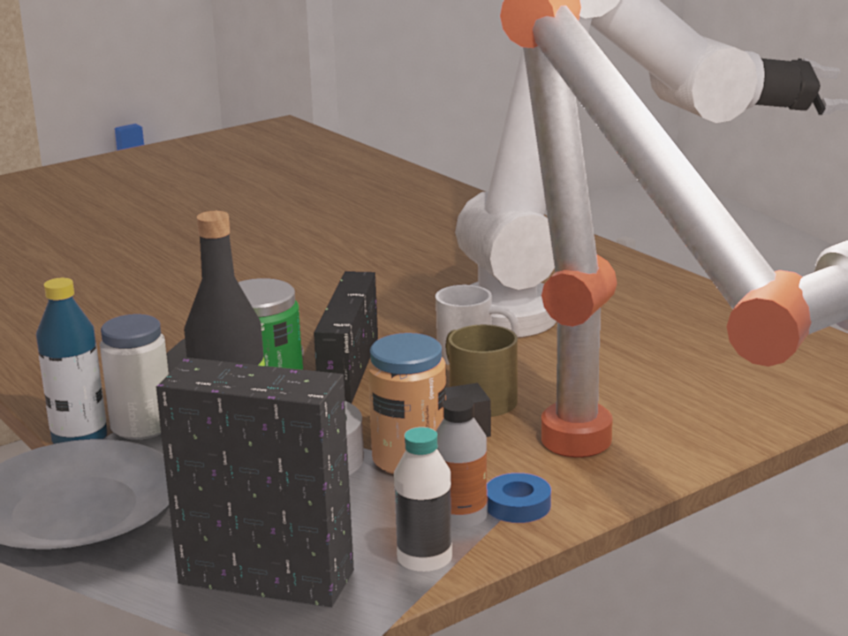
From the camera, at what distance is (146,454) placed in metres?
1.518

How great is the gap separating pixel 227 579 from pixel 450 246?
910mm

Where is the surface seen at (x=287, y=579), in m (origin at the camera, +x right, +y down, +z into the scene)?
(-0.123, 0.237, 1.290)

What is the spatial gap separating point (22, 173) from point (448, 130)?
2.478m

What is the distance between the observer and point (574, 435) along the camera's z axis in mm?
1514

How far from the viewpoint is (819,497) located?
3189 mm

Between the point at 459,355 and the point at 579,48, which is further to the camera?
the point at 459,355

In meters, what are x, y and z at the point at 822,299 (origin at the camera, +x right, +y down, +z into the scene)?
(0.318, -0.014, 1.141)

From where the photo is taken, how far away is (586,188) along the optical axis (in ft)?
4.738

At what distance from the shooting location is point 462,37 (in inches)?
186.27

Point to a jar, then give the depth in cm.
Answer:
(404,392), 145.7 cm

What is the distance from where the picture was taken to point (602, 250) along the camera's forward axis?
2093mm

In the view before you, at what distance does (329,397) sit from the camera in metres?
1.228

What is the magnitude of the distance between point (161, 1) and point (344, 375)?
2869 millimetres

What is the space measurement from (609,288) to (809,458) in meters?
0.305

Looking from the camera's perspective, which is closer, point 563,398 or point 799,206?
point 563,398

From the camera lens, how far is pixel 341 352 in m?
1.630

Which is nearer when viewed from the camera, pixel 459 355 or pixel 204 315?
pixel 204 315
